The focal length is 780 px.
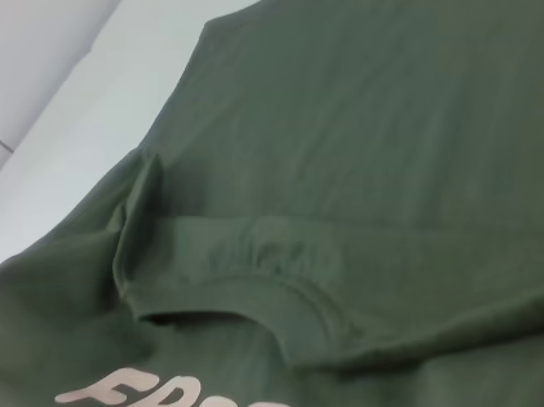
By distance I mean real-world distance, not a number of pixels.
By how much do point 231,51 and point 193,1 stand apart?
0.220 metres

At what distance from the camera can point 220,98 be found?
1.977 ft

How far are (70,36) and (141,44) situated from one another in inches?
9.10

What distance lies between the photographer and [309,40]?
21.85 inches

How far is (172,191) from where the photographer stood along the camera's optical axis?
0.556 metres

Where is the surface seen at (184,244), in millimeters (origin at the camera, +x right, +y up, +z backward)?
(-56, -26, -494)

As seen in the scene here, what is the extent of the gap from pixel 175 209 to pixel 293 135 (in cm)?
10.3

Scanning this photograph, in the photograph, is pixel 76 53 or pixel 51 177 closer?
pixel 51 177

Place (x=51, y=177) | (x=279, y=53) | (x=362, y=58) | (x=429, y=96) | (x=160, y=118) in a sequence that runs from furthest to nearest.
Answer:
1. (x=51, y=177)
2. (x=160, y=118)
3. (x=279, y=53)
4. (x=362, y=58)
5. (x=429, y=96)

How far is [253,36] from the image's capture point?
2.056 feet

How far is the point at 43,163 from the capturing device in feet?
2.862

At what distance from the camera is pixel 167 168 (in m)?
0.587

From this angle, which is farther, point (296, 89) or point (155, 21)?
point (155, 21)

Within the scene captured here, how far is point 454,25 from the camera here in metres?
0.443

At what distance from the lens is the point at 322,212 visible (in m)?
0.419

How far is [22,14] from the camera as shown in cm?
103.0

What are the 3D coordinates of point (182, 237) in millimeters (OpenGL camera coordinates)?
(-57, -22, -502)

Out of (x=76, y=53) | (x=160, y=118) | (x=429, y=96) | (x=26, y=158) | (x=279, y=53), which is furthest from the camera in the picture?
(x=76, y=53)

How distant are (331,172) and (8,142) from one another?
68.4 cm

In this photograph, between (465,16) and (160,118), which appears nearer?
(465,16)

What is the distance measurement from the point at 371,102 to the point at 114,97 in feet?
1.452

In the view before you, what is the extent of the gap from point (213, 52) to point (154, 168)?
0.506 ft

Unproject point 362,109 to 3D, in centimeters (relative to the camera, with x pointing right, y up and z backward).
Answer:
(5.3, 5.5, -45.8)
